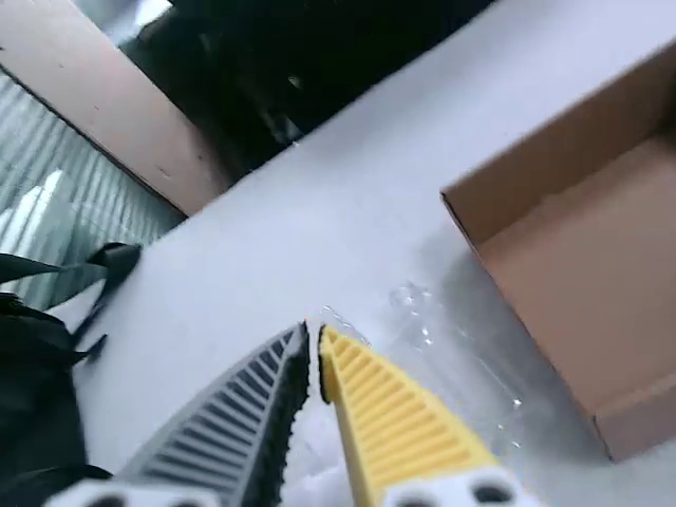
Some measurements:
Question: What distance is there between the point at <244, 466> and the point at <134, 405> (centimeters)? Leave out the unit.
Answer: 36.1

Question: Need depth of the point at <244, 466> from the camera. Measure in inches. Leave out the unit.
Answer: 3.3

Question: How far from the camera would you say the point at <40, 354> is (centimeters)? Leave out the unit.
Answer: 44.3

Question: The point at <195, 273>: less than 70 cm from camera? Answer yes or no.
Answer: yes

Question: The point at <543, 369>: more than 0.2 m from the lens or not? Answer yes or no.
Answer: yes

